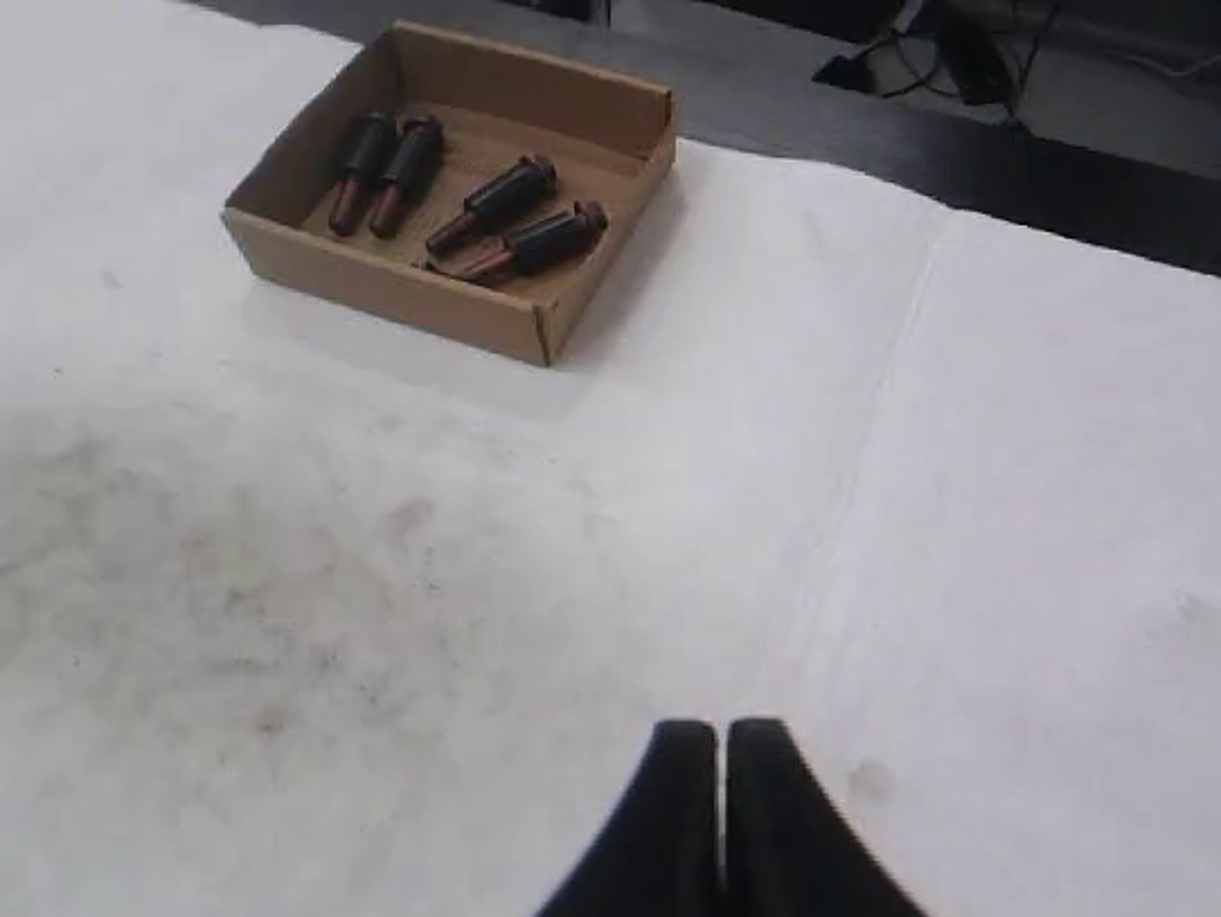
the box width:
16.8 cm.
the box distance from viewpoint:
48.0 cm.
